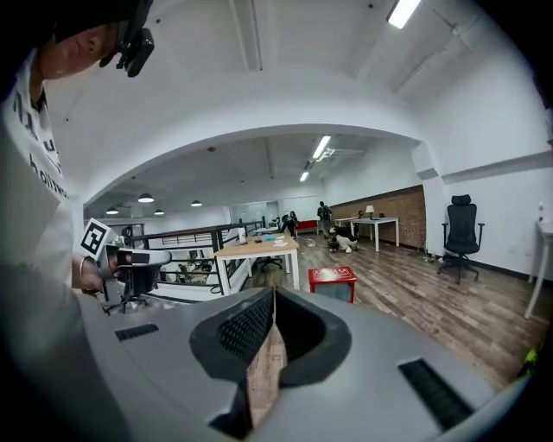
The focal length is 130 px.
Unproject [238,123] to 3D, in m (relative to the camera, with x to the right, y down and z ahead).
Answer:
(-0.483, -1.285, 1.386)

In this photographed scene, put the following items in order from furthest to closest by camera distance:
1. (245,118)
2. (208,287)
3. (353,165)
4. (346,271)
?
(353,165) → (208,287) → (245,118) → (346,271)

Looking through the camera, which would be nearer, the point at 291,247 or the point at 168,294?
the point at 291,247

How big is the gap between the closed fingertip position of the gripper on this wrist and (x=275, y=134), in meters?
1.914

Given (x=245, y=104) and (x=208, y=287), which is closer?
(x=245, y=104)

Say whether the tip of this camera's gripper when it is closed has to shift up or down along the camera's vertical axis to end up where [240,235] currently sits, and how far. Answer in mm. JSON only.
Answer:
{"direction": "down", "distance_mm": 97}

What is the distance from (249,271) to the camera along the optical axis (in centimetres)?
230.8

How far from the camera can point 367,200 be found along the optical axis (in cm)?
376.5

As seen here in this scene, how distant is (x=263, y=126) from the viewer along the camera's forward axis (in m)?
1.378

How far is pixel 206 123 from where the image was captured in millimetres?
1399

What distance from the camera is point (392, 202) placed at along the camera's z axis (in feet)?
8.933

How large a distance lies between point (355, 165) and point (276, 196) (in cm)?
324.4

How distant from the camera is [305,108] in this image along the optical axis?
1.369 metres

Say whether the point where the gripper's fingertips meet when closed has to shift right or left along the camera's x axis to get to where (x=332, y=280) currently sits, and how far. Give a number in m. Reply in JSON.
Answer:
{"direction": "right", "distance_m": 0.424}

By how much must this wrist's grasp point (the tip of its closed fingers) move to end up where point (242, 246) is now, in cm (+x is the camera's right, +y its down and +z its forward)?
(-37.5, 20.6, 133.6)

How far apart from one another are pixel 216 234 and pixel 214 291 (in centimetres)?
83.7

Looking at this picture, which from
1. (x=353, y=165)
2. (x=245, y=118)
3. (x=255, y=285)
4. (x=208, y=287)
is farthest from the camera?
(x=353, y=165)

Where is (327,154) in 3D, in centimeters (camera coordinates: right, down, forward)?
(152.4, -208.3, 348.3)

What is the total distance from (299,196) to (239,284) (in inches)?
175.46

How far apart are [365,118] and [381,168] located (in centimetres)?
213.7

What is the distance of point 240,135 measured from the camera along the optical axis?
1491 mm

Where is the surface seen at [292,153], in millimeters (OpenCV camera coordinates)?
(618, -2649, 4527)

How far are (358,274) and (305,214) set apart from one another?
3.837m

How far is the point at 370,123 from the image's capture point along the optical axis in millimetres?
1343

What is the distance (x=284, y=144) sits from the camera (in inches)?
153.77

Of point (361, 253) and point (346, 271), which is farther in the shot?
point (361, 253)

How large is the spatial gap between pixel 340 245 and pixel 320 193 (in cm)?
298.1
